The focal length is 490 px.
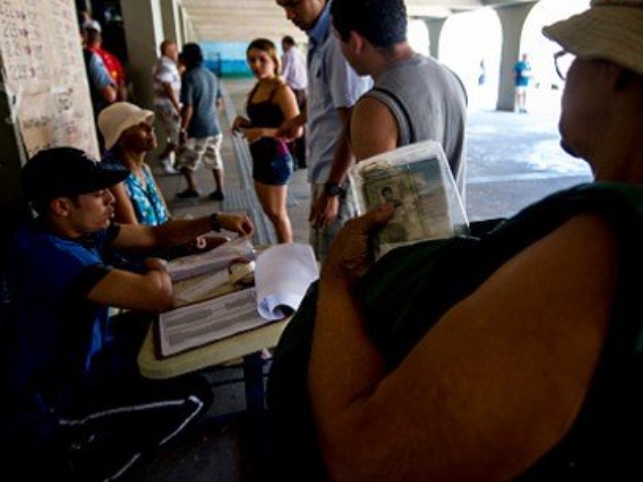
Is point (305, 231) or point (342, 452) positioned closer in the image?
point (342, 452)

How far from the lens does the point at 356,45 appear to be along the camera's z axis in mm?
1861

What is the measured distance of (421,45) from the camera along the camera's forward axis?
2213 centimetres

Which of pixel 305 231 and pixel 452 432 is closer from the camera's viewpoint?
pixel 452 432

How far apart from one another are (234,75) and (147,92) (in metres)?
26.4

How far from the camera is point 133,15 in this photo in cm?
629

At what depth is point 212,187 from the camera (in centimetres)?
637

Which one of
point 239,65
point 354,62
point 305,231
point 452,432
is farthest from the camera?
point 239,65

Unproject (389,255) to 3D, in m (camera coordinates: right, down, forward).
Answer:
(0.12, 0.02, 0.83)

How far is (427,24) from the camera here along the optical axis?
19770mm

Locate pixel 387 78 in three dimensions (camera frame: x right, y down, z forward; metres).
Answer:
(0.25, -0.60, 1.75)

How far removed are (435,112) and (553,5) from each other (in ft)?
45.8

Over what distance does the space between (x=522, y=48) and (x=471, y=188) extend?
984 centimetres

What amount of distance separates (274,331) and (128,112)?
6.05 ft

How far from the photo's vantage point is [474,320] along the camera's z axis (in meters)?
0.53

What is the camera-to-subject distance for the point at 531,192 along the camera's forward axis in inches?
229

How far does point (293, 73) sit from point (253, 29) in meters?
16.4

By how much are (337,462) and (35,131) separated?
6.19 feet

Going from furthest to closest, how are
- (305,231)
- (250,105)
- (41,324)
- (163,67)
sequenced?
(163,67)
(305,231)
(250,105)
(41,324)

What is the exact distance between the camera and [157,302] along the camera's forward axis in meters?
1.60

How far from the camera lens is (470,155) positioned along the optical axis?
26.2 ft

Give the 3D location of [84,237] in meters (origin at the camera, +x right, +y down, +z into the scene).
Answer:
(-0.82, -0.02, 1.79)

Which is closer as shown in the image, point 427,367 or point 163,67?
point 427,367
